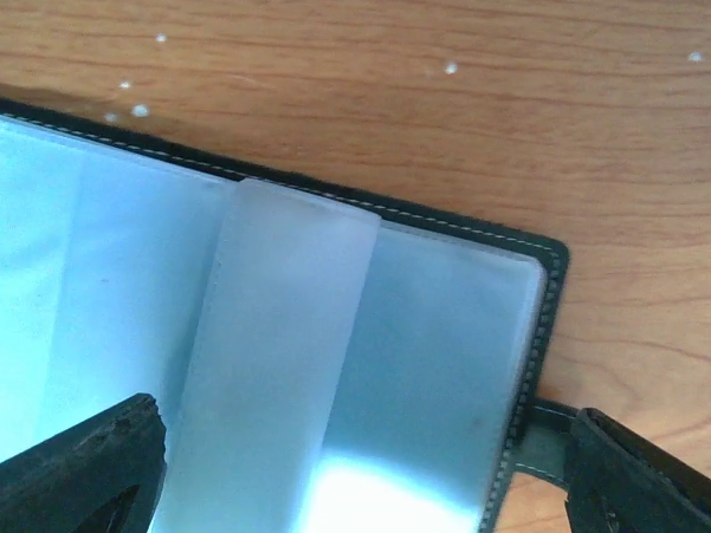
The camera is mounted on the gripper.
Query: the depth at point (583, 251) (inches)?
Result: 4.7 in
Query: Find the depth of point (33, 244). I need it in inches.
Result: 4.2 in
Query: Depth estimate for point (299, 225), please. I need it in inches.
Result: 4.0 in
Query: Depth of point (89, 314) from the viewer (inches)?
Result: 4.3 in
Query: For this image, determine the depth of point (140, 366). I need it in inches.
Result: 4.4 in
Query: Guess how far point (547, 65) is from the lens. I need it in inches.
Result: 4.5 in
